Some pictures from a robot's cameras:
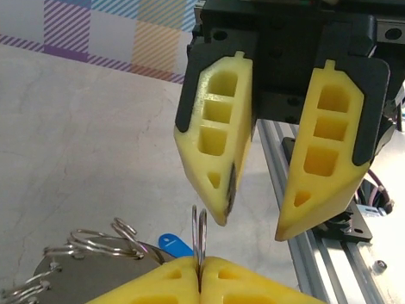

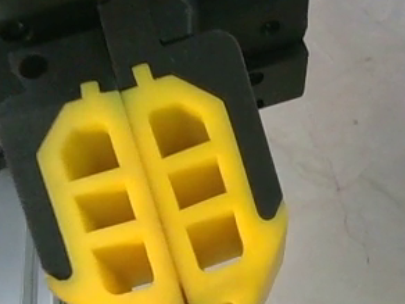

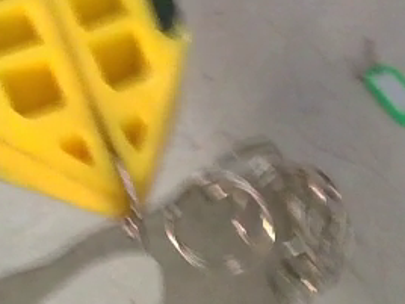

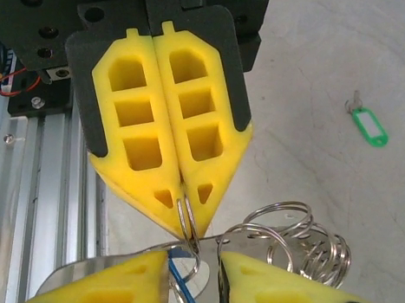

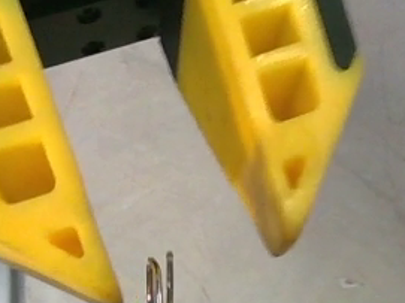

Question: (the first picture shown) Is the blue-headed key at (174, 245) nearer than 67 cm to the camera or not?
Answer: yep

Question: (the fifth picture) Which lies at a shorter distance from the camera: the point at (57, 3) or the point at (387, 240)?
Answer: the point at (57, 3)

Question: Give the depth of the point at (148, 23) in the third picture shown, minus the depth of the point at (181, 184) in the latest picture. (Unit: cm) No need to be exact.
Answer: -21 cm

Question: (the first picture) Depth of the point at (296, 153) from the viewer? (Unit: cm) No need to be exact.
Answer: 12 cm

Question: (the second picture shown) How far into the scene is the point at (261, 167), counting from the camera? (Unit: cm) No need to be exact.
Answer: 11 cm

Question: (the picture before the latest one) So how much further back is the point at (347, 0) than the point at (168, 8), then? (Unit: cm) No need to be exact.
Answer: 36 cm

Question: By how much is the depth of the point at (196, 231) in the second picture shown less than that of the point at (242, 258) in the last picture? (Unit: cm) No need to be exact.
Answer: 20 cm

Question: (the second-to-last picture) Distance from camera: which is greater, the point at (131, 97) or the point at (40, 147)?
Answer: the point at (40, 147)

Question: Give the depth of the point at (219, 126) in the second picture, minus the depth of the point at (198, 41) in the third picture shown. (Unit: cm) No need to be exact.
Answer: -29 cm

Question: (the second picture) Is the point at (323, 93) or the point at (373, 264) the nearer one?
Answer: the point at (373, 264)

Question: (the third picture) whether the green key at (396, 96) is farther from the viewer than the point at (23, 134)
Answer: yep

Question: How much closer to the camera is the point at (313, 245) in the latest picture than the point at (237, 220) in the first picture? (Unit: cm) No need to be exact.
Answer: 5 cm

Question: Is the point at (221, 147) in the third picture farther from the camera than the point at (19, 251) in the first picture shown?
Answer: yep

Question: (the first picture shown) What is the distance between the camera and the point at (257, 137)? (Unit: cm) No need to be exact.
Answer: 53 cm

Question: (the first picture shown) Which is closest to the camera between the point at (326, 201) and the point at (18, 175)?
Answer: the point at (326, 201)

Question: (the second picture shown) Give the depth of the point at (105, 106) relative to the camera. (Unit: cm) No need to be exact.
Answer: 11 cm

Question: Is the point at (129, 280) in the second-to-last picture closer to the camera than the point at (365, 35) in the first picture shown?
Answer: yep

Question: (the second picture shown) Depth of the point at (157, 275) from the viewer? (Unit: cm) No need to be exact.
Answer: 11 cm

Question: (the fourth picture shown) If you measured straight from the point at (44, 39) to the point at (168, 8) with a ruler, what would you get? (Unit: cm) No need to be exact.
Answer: 5 cm

